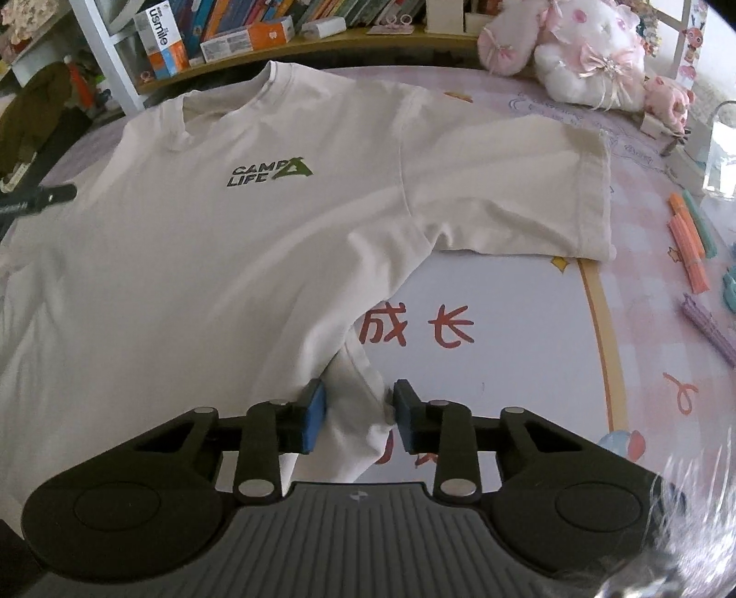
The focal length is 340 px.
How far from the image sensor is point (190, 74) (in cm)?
42.4

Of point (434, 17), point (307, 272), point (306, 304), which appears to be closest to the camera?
point (306, 304)

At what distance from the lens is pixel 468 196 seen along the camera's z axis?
22.8 cm

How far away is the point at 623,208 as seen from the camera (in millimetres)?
213

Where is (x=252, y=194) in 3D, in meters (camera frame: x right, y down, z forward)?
(-0.084, -0.089, 0.253)

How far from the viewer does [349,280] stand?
18.1 cm

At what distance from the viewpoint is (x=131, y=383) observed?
0.181 metres

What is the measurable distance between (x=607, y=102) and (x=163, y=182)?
0.494 meters

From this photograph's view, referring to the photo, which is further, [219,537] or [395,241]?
[395,241]

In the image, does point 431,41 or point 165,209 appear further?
point 431,41

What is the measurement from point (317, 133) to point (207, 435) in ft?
0.941

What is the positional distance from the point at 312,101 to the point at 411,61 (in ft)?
0.879

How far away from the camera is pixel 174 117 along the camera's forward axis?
346 millimetres

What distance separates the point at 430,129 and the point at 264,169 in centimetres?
15.0

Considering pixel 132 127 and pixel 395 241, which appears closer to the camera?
pixel 395 241

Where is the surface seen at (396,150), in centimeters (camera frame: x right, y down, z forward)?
(3.0, -12.6, 25.6)

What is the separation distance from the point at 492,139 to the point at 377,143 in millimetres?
102

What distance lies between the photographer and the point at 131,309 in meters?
0.212

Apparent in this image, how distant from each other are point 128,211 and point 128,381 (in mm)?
190

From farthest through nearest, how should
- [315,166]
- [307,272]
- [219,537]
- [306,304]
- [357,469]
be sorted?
1. [315,166]
2. [307,272]
3. [306,304]
4. [357,469]
5. [219,537]

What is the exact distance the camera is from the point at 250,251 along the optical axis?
0.220m

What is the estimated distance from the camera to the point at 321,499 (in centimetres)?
5.4

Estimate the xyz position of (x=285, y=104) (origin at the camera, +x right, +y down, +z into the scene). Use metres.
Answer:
(-0.081, -0.224, 0.328)
